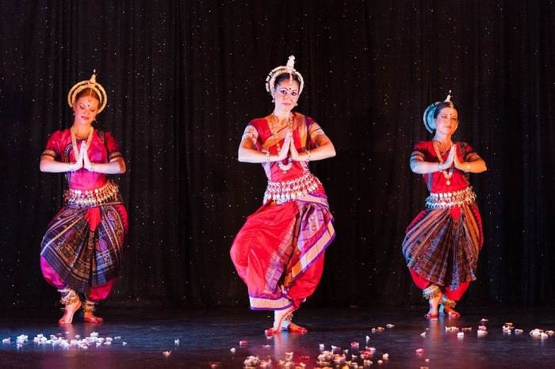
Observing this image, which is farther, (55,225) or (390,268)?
(390,268)

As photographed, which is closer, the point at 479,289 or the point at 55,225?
the point at 55,225

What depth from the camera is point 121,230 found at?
552cm

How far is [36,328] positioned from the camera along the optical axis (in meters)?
5.15

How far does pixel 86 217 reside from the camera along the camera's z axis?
543 cm

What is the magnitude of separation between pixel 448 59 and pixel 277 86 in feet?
7.01

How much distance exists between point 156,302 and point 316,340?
226 centimetres

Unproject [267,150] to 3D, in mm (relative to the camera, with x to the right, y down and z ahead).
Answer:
(-56, -189, 4863)

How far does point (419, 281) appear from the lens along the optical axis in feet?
18.6

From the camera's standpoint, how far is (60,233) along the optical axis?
535 centimetres

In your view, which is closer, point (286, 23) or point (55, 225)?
point (55, 225)

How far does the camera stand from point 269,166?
491cm

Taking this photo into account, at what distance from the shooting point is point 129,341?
447 cm

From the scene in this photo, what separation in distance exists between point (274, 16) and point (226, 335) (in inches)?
112

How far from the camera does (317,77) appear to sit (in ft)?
21.8

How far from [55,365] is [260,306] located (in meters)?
1.33

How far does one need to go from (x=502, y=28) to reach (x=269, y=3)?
5.87ft

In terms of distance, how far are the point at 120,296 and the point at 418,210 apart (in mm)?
2335

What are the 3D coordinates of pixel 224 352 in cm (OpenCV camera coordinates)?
(-25, 79, 405)

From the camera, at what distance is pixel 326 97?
6641mm

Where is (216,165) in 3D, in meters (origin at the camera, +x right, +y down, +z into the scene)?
(-0.46, -0.14, 6.56)
